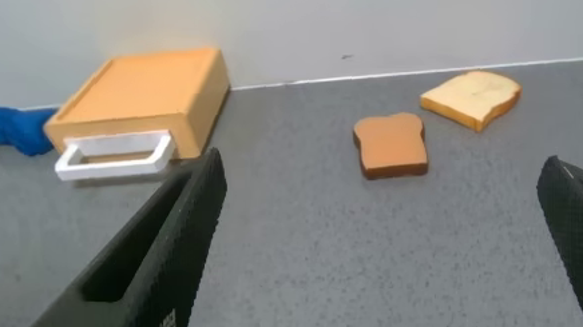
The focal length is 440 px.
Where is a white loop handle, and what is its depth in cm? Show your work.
Location: (154, 142)
Edge pixels: (60, 159), (173, 151)
Apparent size = √((173 − 60)² + (159 − 151)²) = 113 px
Actual size ≈ 15.2 cm
Distance = focal length × actual size ÷ apparent size = 440 × 15.2 ÷ 113 = 59.2 cm
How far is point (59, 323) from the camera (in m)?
0.071
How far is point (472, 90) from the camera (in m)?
0.655
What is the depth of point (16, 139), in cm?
66.1
